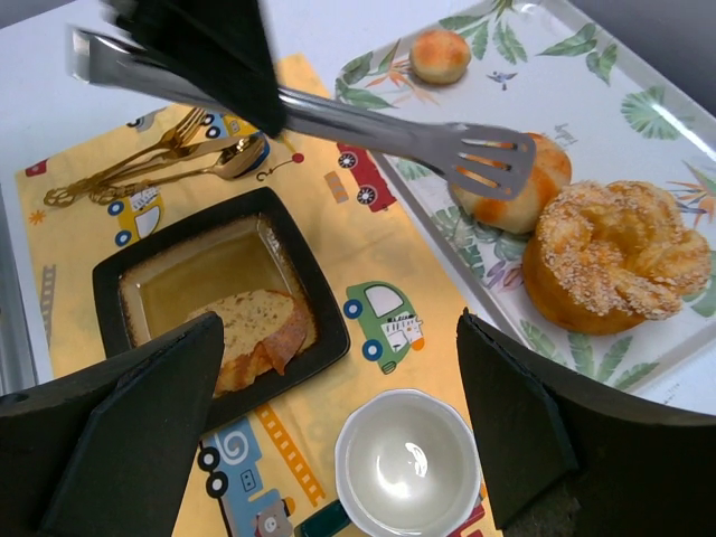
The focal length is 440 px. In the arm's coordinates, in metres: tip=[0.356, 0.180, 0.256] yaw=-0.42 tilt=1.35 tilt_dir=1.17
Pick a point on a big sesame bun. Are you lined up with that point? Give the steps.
Big sesame bun: at (615, 252)
Spot straight below the gripper: (365, 422)
Gap right in the image ~ 0.205 m
Gap up in the image ~ 0.124 m
Image right, in the arm's axes = (cos(yaw), sin(yaw)) = (cos(-0.42), sin(-0.42)) = (0.913, -0.408)
Image up, in the arm's axes = (-sin(yaw), cos(yaw)) = (0.408, 0.913)
Move = gap right * image right + gap up * image up = 0.205 * (0.913, -0.408) + 0.124 * (0.408, 0.913) = (0.238, 0.030) m
Goal = tip + move = (0.356, 0.180) + (0.238, 0.030) = (0.594, 0.210) m
Distance to move = sqrt(0.238**2 + 0.030**2) = 0.240 m
Lined up (within 0.02 m)? 0.240 >= 0.02, so no
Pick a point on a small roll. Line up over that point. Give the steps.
Small roll: at (439, 54)
Spot straight below the gripper: (365, 422)
Gap right in the image ~ 0.081 m
Gap up in the image ~ 0.376 m
Image right, in the arm's axes = (cos(yaw), sin(yaw)) = (cos(-0.42), sin(-0.42)) = (0.913, -0.408)
Image up, in the arm's axes = (-sin(yaw), cos(yaw)) = (0.408, 0.913)
Move = gap right * image right + gap up * image up = 0.081 * (0.913, -0.408) + 0.376 * (0.408, 0.913) = (0.227, 0.310) m
Goal = tip + move = (0.356, 0.180) + (0.227, 0.310) = (0.583, 0.490) m
Distance to move = sqrt(0.227**2 + 0.310**2) = 0.384 m
Lined up to begin with (within 0.02 m)? 0.384 >= 0.02, so no
